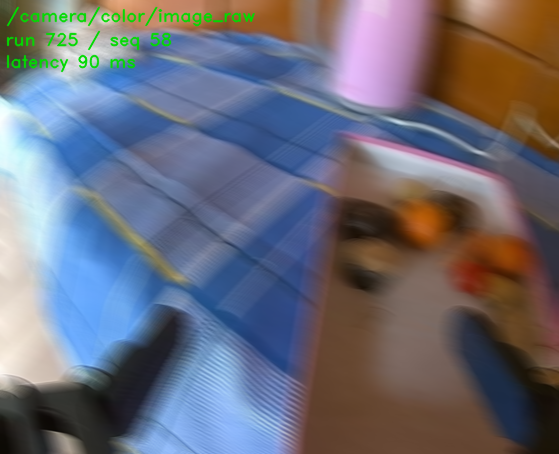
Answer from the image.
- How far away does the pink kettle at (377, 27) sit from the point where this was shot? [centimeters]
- 33.4 centimeters
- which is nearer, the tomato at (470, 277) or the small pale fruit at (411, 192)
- the tomato
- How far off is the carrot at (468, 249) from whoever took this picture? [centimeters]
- 23.3 centimeters
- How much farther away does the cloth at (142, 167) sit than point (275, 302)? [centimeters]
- 9.5 centimeters
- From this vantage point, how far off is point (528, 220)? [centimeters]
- 29.8 centimeters
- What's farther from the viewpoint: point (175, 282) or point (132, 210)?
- point (132, 210)
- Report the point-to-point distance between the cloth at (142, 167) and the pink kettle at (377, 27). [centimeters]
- 33.3 centimeters
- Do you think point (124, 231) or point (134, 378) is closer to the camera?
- point (134, 378)
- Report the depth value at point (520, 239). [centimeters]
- 21.6 centimeters
